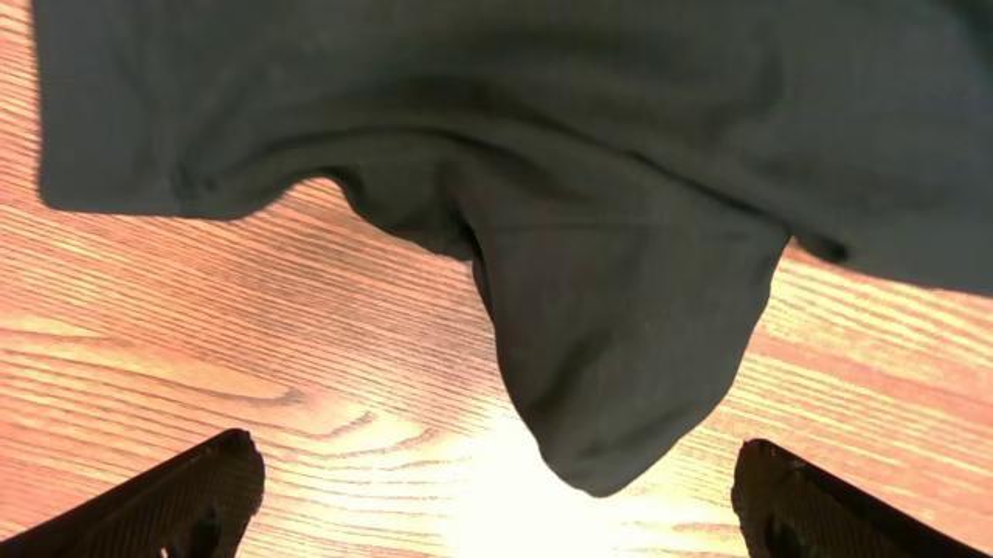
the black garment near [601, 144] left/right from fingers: right by 4.4cm
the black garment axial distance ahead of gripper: 14.3cm
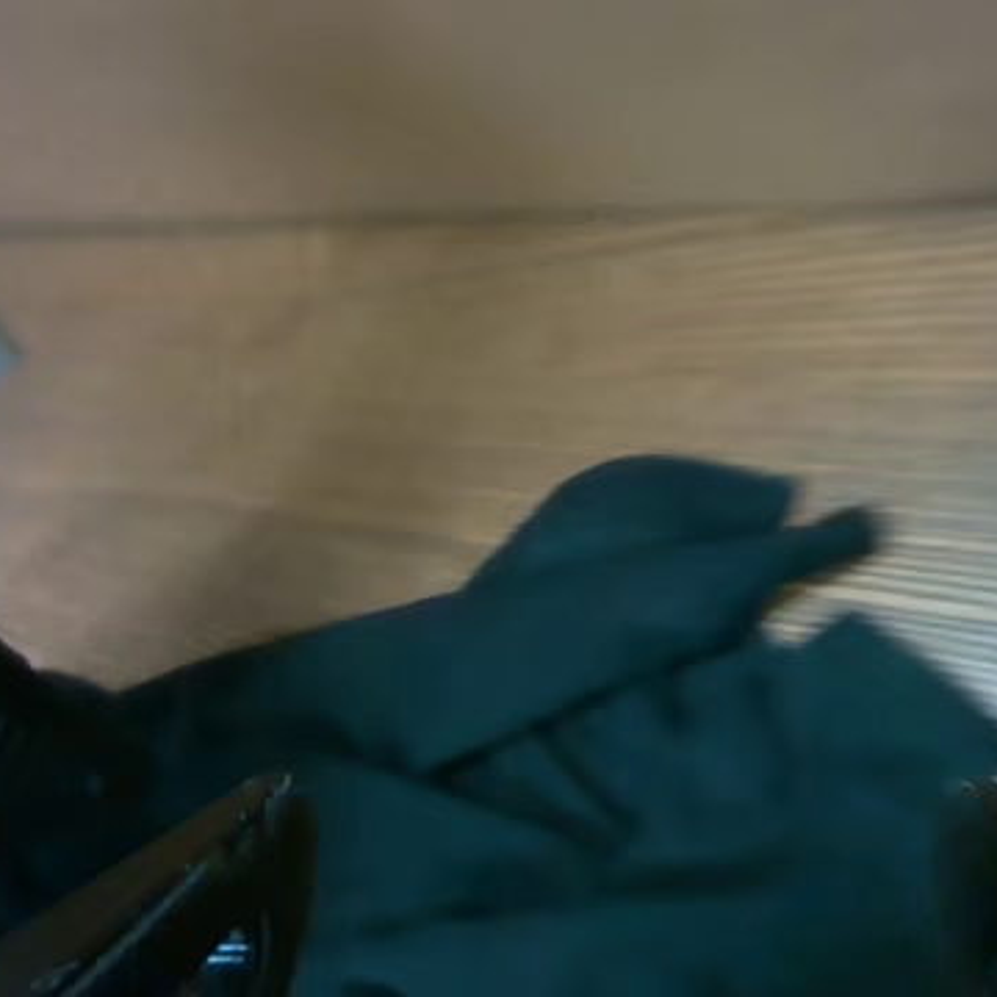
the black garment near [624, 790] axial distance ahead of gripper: 14.4cm
